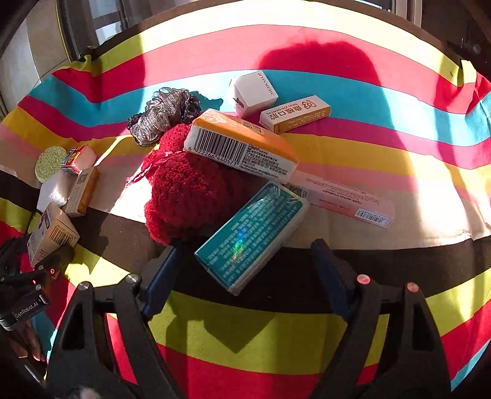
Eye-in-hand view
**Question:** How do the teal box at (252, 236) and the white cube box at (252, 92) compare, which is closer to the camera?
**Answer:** Closer: the teal box

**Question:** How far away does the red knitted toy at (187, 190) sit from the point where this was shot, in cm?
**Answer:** Roughly 10.1cm from the viewpoint.

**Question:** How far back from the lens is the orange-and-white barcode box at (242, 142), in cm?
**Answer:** Around 11.2cm.

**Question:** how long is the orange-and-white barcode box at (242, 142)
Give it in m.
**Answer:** Roughly 0.072m at its longest.

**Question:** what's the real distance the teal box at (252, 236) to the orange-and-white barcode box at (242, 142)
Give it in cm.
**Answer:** That's roughly 5.5cm.

